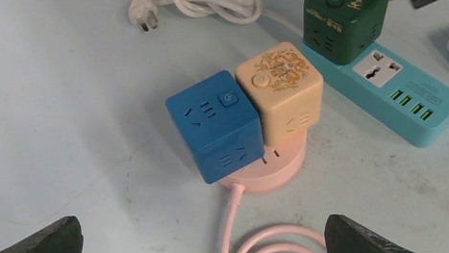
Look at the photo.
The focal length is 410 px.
Query: From the camera's view, which way would the teal power strip have to be slid to move it toward the gripper, right or left?
Result: left
Query: Scanning the gripper left-to-right across the camera view, does it line up with the dark green cube adapter after or before crossing where it is now?
Result: after
